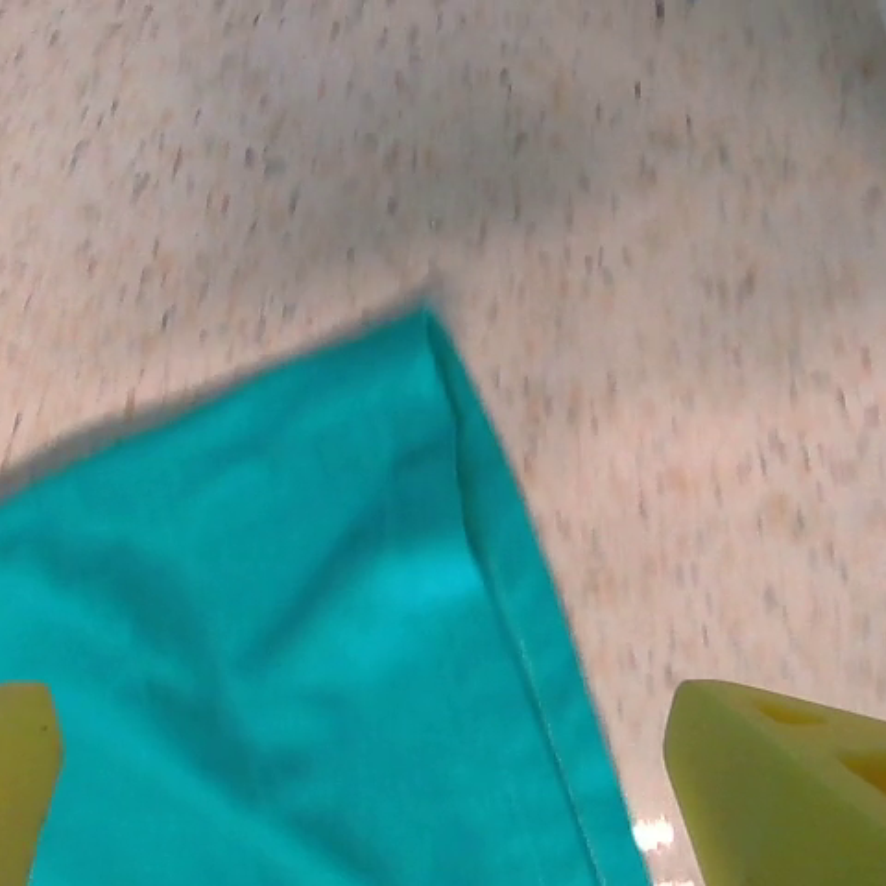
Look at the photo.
Along the line the hand is pointing, how far ahead of the fingertips does the teal cloth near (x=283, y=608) lie?
1: 3.0 in 2: 8.3 in 3: 5.0 in 4: 1.8 in
1
how far is the teal cloth off the gripper centerline, left or right (inches)?
0.7 in left.
